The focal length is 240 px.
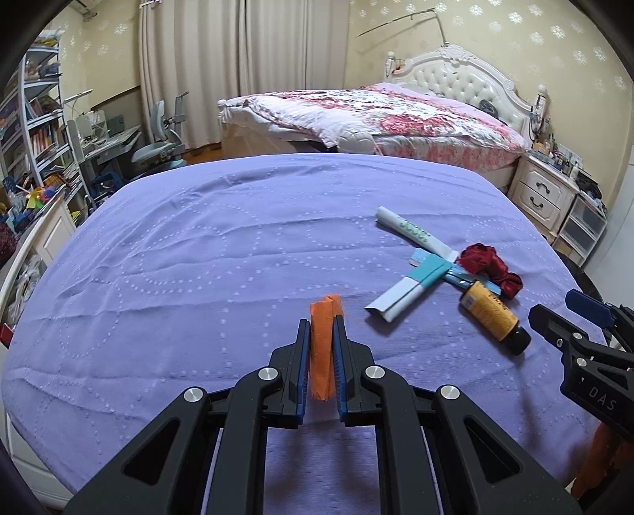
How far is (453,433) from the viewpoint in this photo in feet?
0.154

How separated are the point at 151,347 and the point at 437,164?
0.507 metres

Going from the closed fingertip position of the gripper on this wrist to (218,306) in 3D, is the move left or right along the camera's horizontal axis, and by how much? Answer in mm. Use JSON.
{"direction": "left", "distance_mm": 76}

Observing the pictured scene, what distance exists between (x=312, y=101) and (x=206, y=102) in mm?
1846

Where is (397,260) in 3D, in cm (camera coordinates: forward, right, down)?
(21.0, 6.8, -0.5)

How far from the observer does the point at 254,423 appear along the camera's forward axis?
55 mm

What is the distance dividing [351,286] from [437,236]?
0.122m

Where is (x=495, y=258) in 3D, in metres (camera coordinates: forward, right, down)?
(0.177, 0.156, -0.007)

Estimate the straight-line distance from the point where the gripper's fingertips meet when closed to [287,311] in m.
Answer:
0.046

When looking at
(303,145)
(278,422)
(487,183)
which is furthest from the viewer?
(303,145)

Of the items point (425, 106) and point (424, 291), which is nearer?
point (424, 291)

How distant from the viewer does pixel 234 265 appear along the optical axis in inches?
7.93

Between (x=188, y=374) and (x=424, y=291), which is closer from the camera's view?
(x=188, y=374)

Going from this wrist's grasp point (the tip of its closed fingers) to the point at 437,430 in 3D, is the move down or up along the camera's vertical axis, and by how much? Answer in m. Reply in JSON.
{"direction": "down", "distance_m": 0.017}

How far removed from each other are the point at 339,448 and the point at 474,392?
0.309 feet

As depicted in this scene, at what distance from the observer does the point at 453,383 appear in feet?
0.422

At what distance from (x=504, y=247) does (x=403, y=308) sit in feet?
0.592

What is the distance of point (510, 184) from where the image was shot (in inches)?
54.94

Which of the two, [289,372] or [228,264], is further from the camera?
[228,264]

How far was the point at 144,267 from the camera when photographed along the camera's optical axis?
197 millimetres

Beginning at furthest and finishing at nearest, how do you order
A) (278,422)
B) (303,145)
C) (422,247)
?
(303,145), (422,247), (278,422)

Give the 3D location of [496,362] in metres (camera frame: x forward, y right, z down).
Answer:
(0.135, 0.131, 0.071)

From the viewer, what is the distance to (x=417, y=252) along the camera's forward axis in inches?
8.52

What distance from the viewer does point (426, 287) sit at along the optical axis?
0.176 metres

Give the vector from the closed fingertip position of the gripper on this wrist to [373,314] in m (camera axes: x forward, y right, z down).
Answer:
(0.039, 0.038, 0.000)

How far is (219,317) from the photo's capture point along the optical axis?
16.3cm

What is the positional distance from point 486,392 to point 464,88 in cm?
256.9
